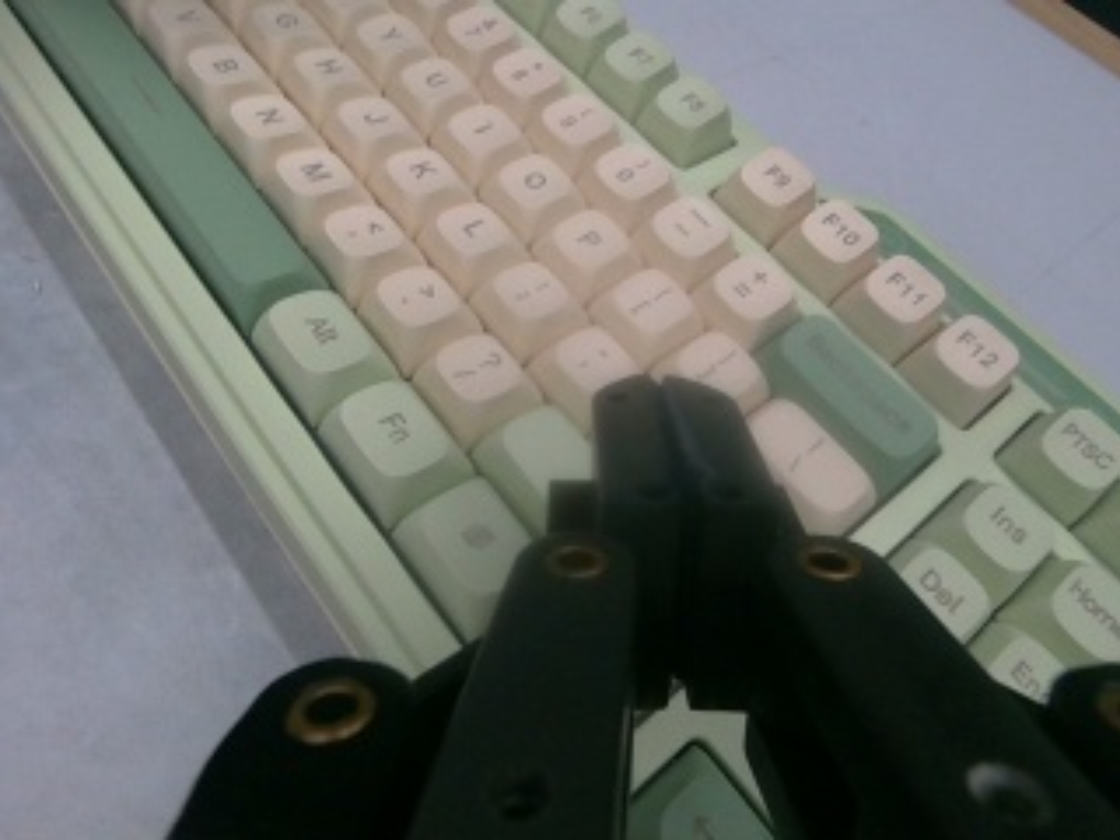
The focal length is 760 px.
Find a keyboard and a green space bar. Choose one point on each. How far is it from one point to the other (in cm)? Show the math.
Keyboard: at (432, 211), depth ~ 15.5 cm
Green space bar: at (225, 229), depth ~ 14.1 cm
Gap in the image plane ~ 3.6 cm
Depth gap = 15.5 - 14.1 = 1.4 cm
Straight-line distance = sqrt(gap in the image plane**2 + depth gap**2) = sqrt(3.6**2 + 1.4**2) = 3.9 cm
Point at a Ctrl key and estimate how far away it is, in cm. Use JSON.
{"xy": [691, 806], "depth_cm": 10.4}
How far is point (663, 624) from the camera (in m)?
0.081
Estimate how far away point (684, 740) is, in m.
0.109
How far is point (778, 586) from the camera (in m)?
0.070
